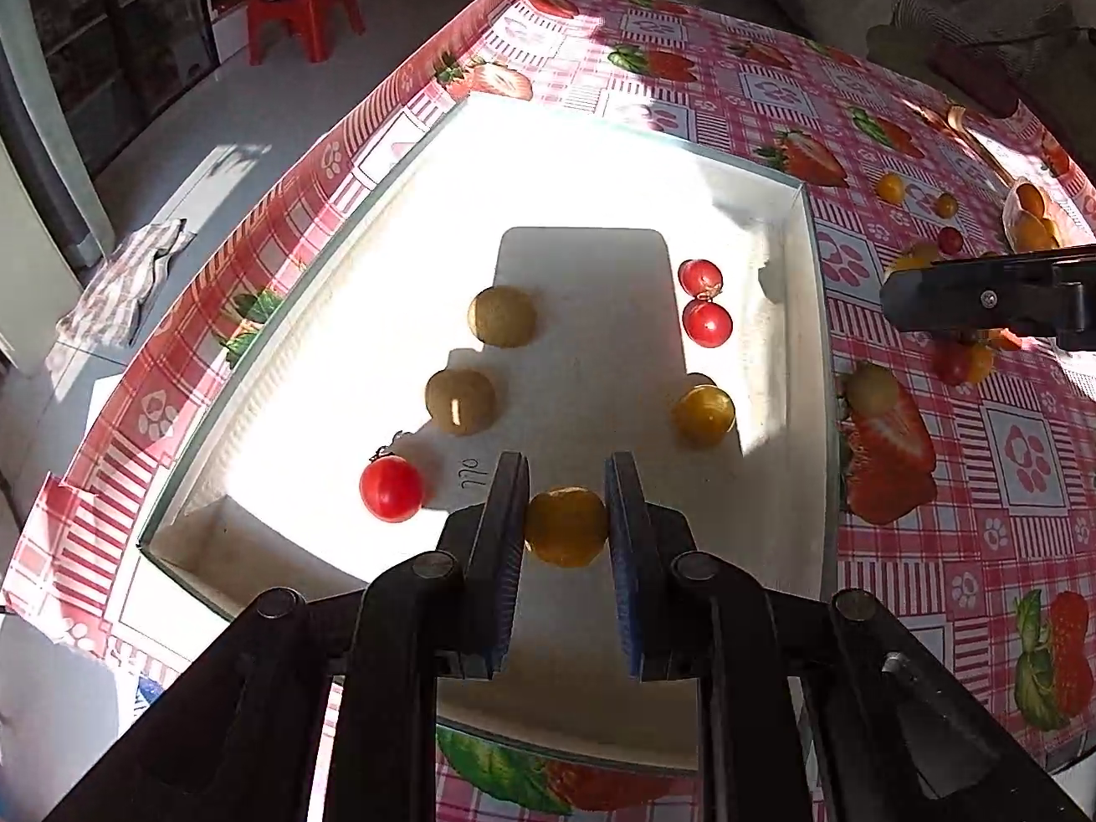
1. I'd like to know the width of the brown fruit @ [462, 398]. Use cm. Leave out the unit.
2.5
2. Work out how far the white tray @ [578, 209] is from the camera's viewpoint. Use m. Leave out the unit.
0.269
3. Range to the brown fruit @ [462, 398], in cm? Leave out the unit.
17.2
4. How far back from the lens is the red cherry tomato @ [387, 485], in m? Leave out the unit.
0.150
